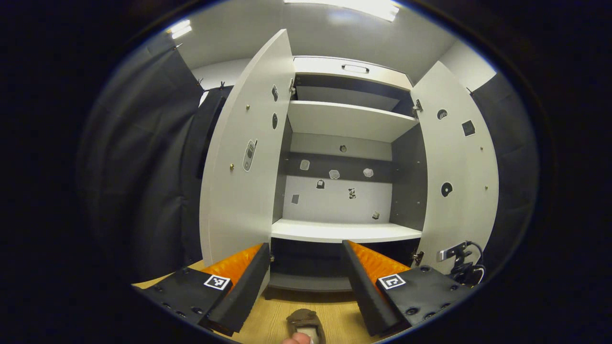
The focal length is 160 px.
Need to know the nearer one: point 182,193 or point 377,95.
Point 377,95
In this picture, how far from the camera is point 358,196?
Approx. 643 mm
Judging by depth only, is point 273,184 nearer to the viewer than point 193,155? (Y/N)
Y
